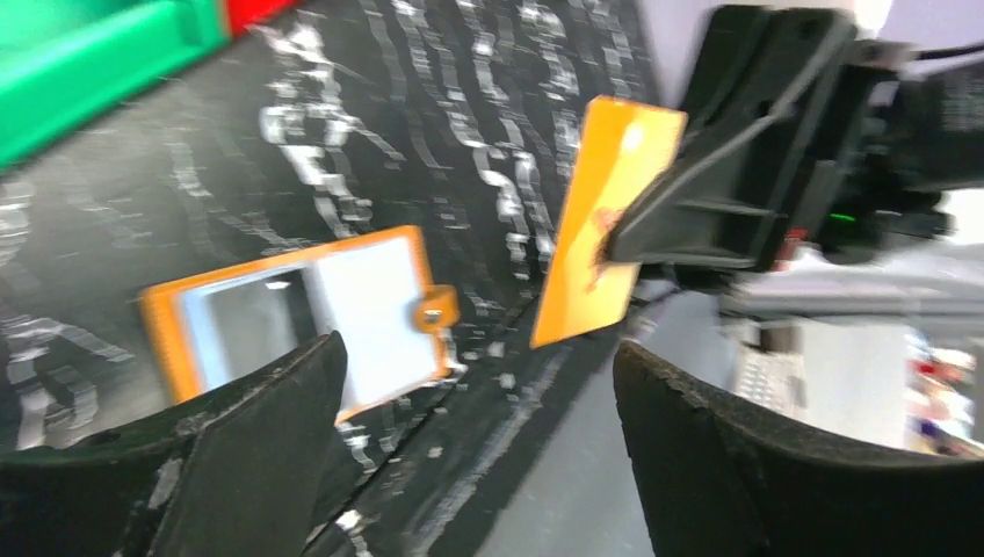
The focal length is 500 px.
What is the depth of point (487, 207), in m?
0.403
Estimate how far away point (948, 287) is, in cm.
64.4
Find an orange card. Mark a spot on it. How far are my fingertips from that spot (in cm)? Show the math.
Where the fingertips would meet: at (474, 343), depth ≈ 14.9 cm
Orange card: at (602, 221), depth ≈ 17.7 cm
Ahead = object depth - fingertip depth = 17.7 - 14.9 = 2.8 cm
Right of the fingertips ≈ 4.5 cm
Down from the fingertips ≈ -4.0 cm
Distance = √(ahead² + right² + down²) = √(2.8² + 4.5² + (-4.0)²) = 6.6 cm
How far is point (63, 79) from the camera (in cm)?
17.3
